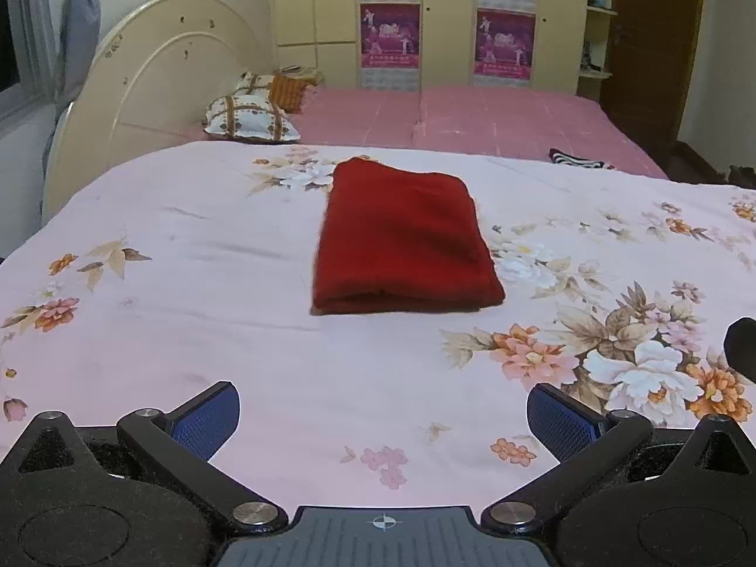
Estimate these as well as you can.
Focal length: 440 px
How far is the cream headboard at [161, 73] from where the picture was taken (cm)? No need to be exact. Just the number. 143
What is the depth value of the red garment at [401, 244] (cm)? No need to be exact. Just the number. 54
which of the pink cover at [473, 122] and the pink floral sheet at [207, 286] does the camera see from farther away pink cover
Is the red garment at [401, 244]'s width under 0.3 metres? Yes.
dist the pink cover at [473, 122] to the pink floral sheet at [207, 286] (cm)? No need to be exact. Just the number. 144
